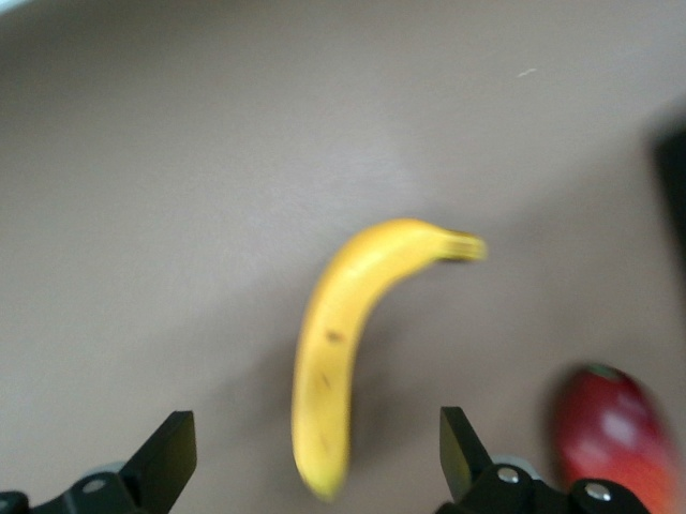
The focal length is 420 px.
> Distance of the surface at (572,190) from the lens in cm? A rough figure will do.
29
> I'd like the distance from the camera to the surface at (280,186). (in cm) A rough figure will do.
28
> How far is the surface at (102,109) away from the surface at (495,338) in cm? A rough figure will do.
31
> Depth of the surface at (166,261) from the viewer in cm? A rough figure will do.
27
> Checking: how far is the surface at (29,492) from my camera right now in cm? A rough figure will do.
27
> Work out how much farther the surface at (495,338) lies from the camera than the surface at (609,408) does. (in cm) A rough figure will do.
4
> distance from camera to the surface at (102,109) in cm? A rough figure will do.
27
